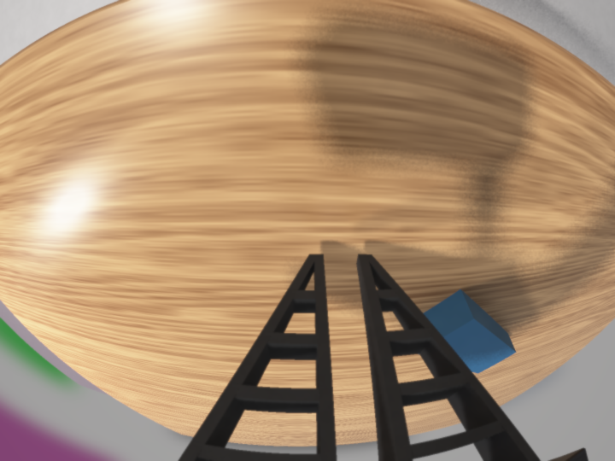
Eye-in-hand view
Operator: Say how far point (202, 292) is from the block at (471, 331). Roughly is fine.
Robot: 142 mm
Operator: What's the camera's distance to the block at (471, 331)? Roughly is fine.
Robot: 122 mm
Operator: Which one is more in the foreground, point (440, 283) or point (295, 204)?
Robot: point (295, 204)
Operator: Work out whether point (266, 284) or point (272, 119) is the more distant one.
Robot: point (266, 284)
Operator: For this image, is point (77, 239) less than 58 mm away from the camera? Return a boolean.
Robot: false
Operator: Point (202, 292): more than 300 mm from the lens or not? Return a boolean.
Robot: false
